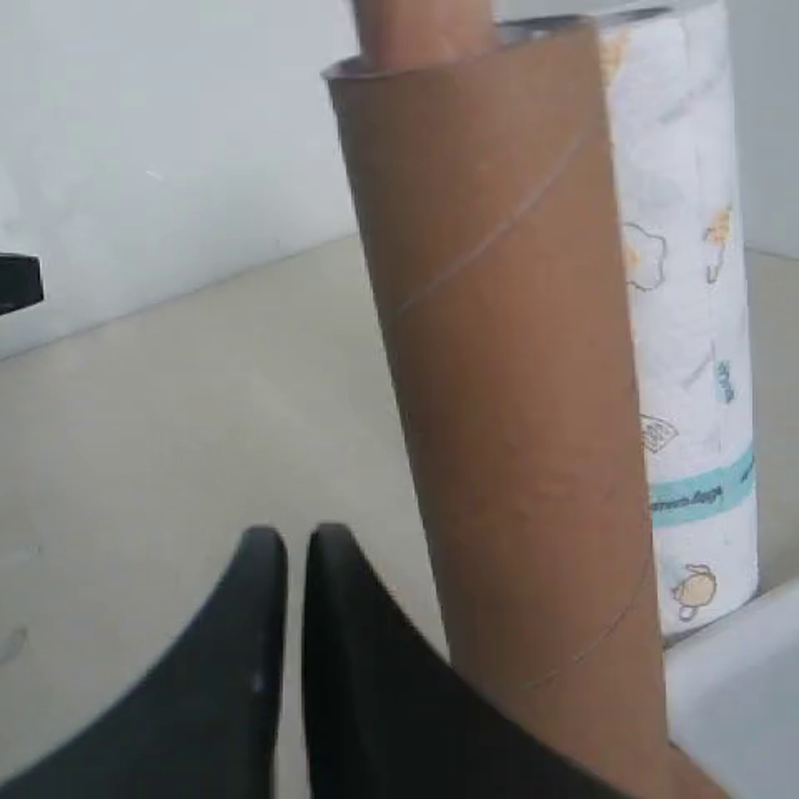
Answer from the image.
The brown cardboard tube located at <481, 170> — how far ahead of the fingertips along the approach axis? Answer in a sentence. To be level with the brown cardboard tube located at <481, 170>, the gripper must still advance 0.039 m.
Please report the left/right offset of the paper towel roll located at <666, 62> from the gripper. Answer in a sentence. To line the gripper up with the paper towel roll located at <666, 62>, it needs to move 0.120 m right.
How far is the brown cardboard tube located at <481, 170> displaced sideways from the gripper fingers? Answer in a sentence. Compared with the fingertips, the brown cardboard tube located at <481, 170> sits off to the side by 0.031 m right.
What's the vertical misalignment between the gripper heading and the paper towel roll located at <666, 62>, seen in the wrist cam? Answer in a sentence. In the end effector frame, the vertical misalignment between the approach axis and the paper towel roll located at <666, 62> is 0.070 m up.
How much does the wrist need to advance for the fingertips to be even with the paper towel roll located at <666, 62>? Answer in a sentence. The fingertips would draw level with the paper towel roll located at <666, 62> after a forward move of 0.182 m.
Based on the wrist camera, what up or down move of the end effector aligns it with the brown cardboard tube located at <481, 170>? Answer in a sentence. According to the wrist camera, the brown cardboard tube located at <481, 170> sits relative to the claw's center line at 0.054 m up.
